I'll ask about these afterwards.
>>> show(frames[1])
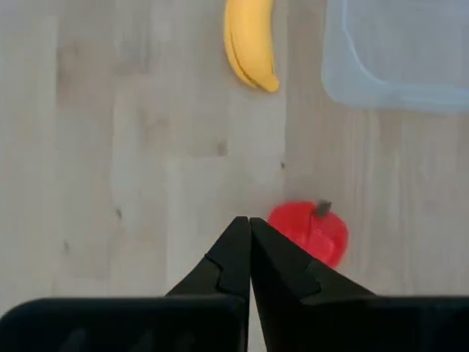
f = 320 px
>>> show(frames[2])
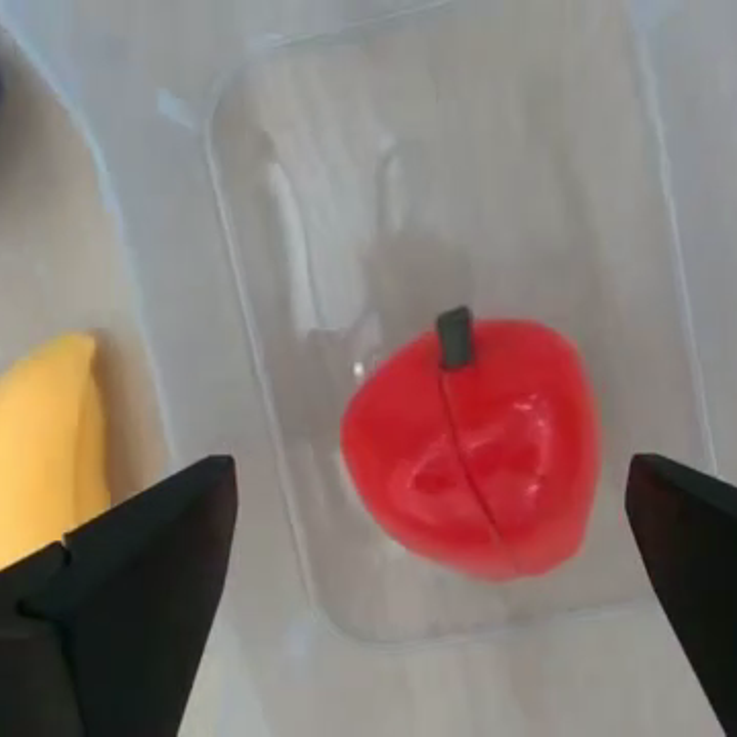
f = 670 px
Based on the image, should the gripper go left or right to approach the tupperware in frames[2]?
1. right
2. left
2
